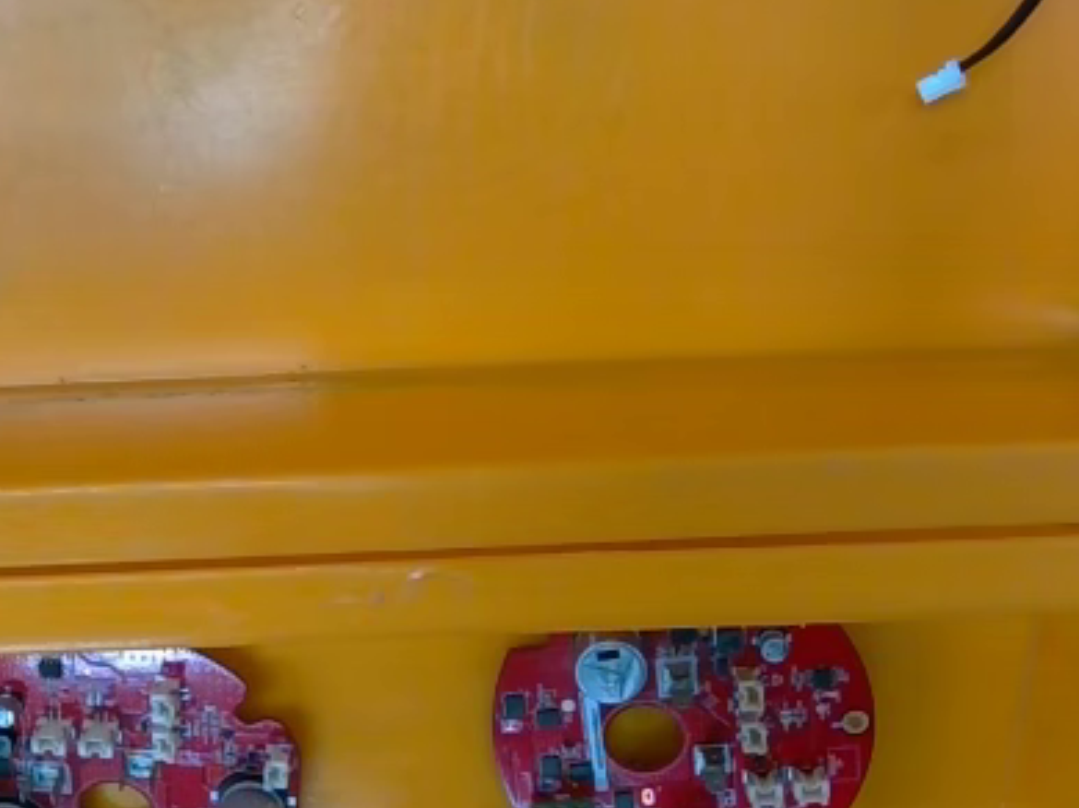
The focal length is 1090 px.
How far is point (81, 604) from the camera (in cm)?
19.4
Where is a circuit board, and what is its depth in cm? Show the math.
Location: (753, 742)
Opposite edges: (500, 768), (870, 757)
Apparent size = √((870 − 500)² + (768 − 757)²) = 370 px
Physical size ≈ 9.0 cm
Distance from the camera = focal length × physical size / apparent size = 1090 × 9.0 / 370 = 26.5 cm
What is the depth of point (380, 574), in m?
0.192
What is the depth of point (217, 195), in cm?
23.1
